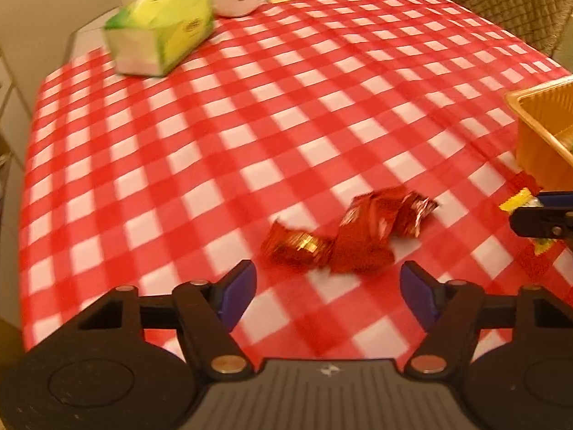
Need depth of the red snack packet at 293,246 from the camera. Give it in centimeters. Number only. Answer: 22.2
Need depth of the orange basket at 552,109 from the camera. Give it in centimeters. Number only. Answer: 31.5
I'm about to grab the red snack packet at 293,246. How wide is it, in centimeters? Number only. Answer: 2.3
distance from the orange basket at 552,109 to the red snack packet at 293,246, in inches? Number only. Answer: 12.3
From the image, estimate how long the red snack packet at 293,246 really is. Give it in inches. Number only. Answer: 1.8
